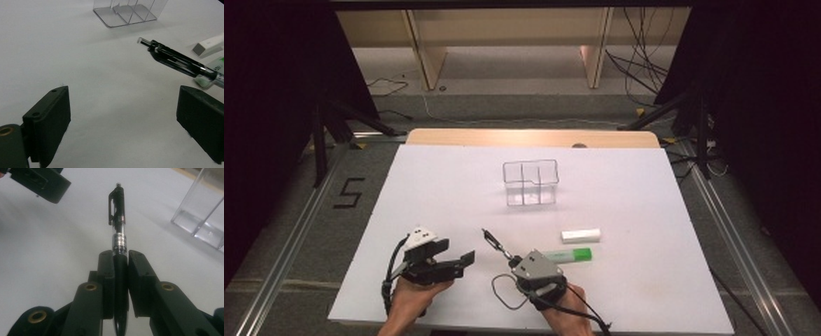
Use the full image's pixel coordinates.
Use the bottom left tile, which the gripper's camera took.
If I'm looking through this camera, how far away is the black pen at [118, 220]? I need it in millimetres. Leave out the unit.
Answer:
118
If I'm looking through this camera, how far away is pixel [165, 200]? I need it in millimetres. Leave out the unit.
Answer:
307
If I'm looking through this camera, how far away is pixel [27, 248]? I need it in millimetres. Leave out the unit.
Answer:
177
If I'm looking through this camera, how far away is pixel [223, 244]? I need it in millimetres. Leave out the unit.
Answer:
229
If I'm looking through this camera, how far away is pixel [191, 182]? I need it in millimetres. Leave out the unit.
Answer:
386
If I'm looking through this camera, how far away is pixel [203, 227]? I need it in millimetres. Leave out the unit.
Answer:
235
